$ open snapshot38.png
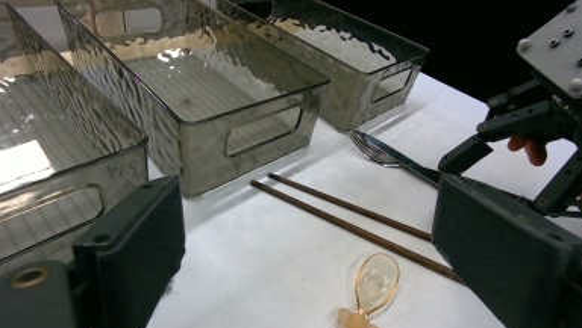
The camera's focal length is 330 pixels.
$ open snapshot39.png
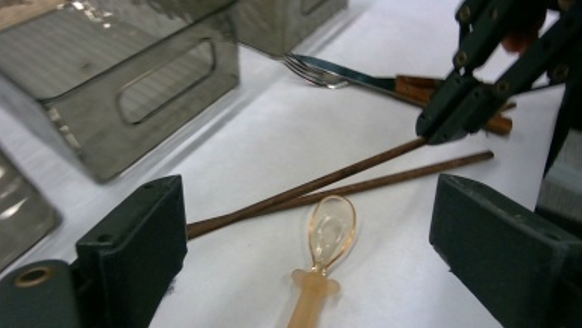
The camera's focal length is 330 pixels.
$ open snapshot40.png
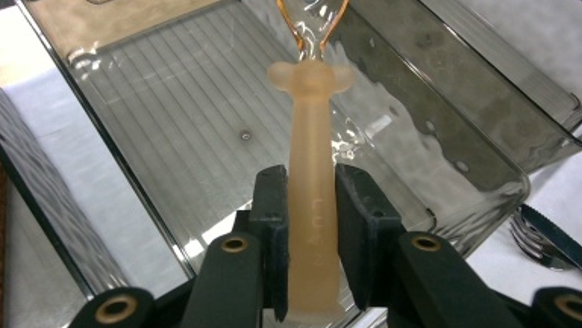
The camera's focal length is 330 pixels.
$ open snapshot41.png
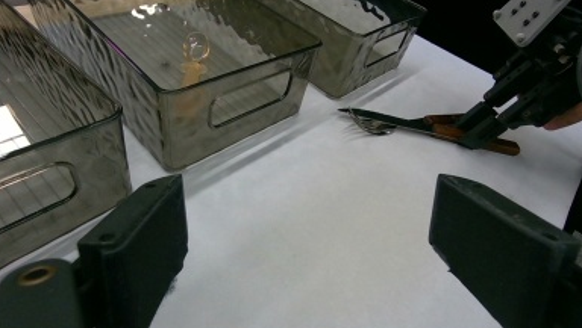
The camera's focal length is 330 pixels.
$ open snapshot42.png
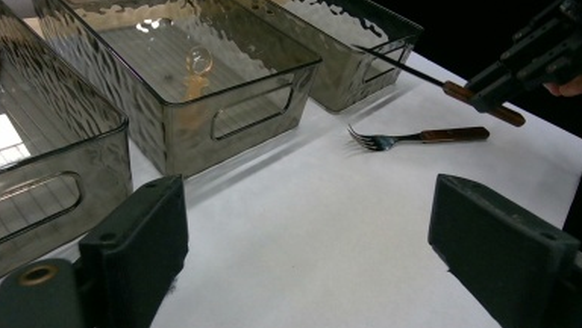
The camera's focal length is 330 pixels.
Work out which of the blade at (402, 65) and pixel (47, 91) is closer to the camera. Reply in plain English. Closer: pixel (47, 91)
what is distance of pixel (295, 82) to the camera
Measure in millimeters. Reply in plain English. 281 mm from the camera.
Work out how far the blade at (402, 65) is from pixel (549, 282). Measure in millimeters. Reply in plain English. Roughly 369 mm in a straight line.
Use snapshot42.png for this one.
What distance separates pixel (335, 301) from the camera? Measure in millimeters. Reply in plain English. Looks like 216 mm.
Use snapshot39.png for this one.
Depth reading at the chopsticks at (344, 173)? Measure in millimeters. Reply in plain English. 227 mm.
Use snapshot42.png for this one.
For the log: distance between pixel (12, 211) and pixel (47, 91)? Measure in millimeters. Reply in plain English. The distance is about 106 mm.
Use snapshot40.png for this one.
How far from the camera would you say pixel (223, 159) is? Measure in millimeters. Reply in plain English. 220 mm from the camera.
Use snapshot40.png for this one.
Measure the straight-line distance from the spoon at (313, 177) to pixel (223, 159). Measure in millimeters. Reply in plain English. The distance is about 144 mm.
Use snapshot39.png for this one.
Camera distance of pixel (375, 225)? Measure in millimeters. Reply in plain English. It's roughly 216 mm from the lens.
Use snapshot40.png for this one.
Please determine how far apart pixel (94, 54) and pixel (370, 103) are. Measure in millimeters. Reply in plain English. About 202 mm.
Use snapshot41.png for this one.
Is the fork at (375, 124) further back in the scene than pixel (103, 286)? yes
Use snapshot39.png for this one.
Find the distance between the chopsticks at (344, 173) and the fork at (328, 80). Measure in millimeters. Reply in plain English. They're about 115 mm apart.
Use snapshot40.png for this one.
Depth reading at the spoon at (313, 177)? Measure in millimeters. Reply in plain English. I'd say 85 mm.
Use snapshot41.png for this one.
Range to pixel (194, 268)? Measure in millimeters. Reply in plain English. About 203 mm.
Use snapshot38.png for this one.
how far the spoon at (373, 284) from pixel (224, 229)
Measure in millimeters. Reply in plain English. Roughly 118 mm in a straight line.
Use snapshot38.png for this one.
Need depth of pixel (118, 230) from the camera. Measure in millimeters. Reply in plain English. Roughly 66 mm from the viewpoint.
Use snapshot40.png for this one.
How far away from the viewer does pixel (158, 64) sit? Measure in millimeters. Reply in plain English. I'd estimate 245 mm.
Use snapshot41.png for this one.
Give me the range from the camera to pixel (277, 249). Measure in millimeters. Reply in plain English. Around 225 mm.
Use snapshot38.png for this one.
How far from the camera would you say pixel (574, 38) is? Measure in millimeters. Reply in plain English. That's 189 mm.
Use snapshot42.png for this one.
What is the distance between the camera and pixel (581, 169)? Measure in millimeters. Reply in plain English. I'd estimate 410 mm.
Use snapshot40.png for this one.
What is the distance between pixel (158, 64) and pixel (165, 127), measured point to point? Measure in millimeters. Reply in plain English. Best guess: 56 mm.
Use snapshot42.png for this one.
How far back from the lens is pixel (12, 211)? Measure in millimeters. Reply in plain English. Pixel (12, 211) sits about 203 mm away.
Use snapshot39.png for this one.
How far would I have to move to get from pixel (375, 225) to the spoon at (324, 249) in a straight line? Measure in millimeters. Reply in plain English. 38 mm or so.
